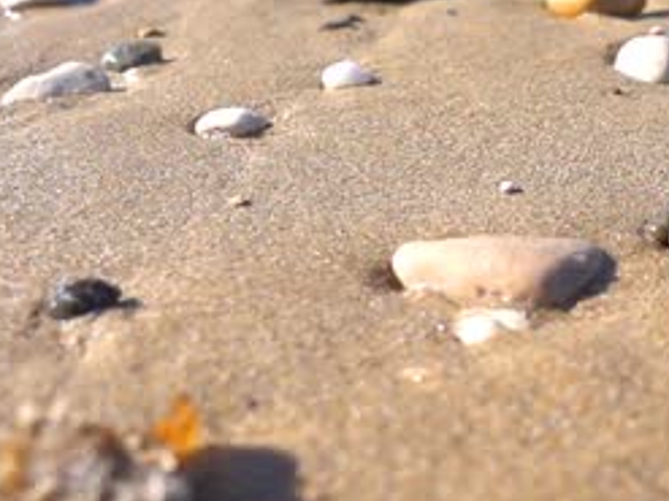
**How long do you think the smooth stone near 499,269 is, in cm? Tell me briefly.**
Measured end to end, the smooth stone near 499,269 is approximately 5.2 cm.

**Distance of the smooth stone near 499,269 from the lens, in cm? Tell me briefly.**
The smooth stone near 499,269 sits 46.9 cm from the camera.

